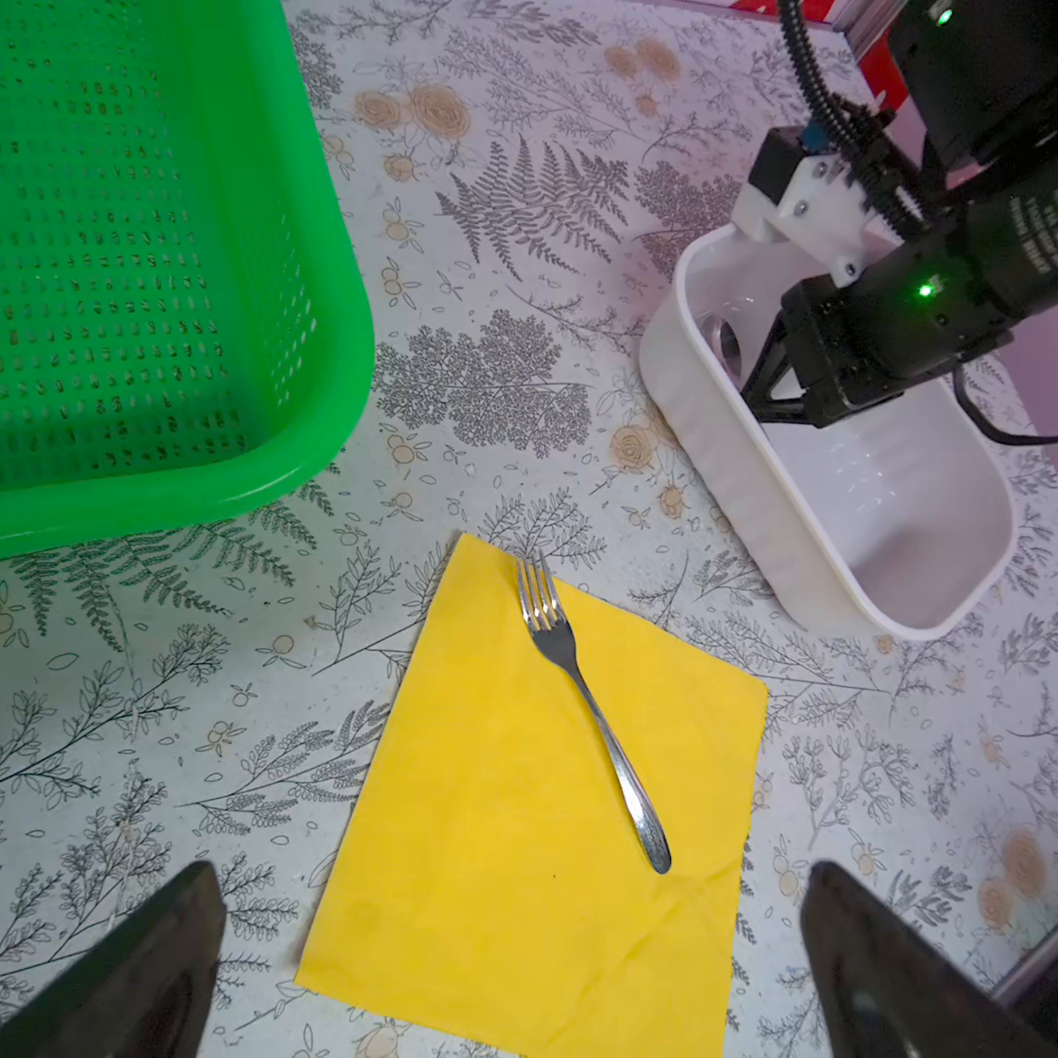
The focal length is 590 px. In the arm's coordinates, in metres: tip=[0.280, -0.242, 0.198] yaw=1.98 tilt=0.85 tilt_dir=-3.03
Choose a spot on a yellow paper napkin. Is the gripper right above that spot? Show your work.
Yellow paper napkin: pixel (502, 927)
Where the gripper would land: (374, 821)
Error right in the picture ≈ 0.060 m
Error up in the picture ≈ -0.043 m
Picture right, in the arm's axes = (cos(yaw), sin(yaw)) = (cos(1.98), sin(1.98)) = (-0.398, 0.917)
Picture up, in the arm's axes = (-sin(yaw), cos(yaw)) = (-0.917, -0.398)
Move = error right * picture right + error up * picture up = 0.060 * (-0.398, 0.917) + (-0.043) * (-0.917, -0.398) = (0.016, 0.072) m
Target = tip + move = (0.280, -0.242) + (0.016, 0.072) = (0.296, -0.170) m
Distance to move = sqrt(0.016^2 + 0.072^2) = 0.074 m
Lined up (within 0.02 m)? 0.074 >= 0.02, so no
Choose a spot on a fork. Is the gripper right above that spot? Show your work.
Fork: pixel (538, 597)
Where the gripper would land: (374, 821)
Error right in the picture ≈ 0.076 m
Error up in the picture ≈ 0.101 m
Picture right, in the arm's axes = (cos(yaw), sin(yaw)) = (cos(1.98), sin(1.98)) = (-0.398, 0.917)
Picture up, in the arm's axes = (-sin(yaw), cos(yaw)) = (-0.917, -0.398)
Move = error right * picture right + error up * picture up = 0.076 * (-0.398, 0.917) + 0.101 * (-0.917, -0.398) = (-0.123, 0.029) m
Target = tip + move = (0.280, -0.242) + (-0.123, 0.029) = (0.157, -0.213) m
Distance to move = sqrt((-0.123)^2 + 0.029^2) = 0.126 m
Lined up (within 0.02 m)? 0.126 >= 0.02, so no
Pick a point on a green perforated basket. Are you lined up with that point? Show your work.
Green perforated basket: pixel (33, 324)
Where the gripper would land: (374, 821)
Error right in the picture ≈ -0.165 m
Error up in the picture ≈ 0.195 m
Picture right, in the arm's axes = (cos(yaw), sin(yaw)) = (cos(1.98), sin(1.98)) = (-0.398, 0.917)
Picture up, in the arm's axes = (-sin(yaw), cos(yaw)) = (-0.917, -0.398)
Move = error right * picture right + error up * picture up = -0.165 * (-0.398, 0.917) + 0.195 * (-0.917, -0.398) = (-0.113, -0.229) m
Target = tip + move = (0.280, -0.242) + (-0.113, -0.229) = (0.167, -0.471) m
Distance to move = sqrt((-0.113)^2 + (-0.229)^2) = 0.255 m
Lined up (within 0.02 m)? 0.255 >= 0.02, so no
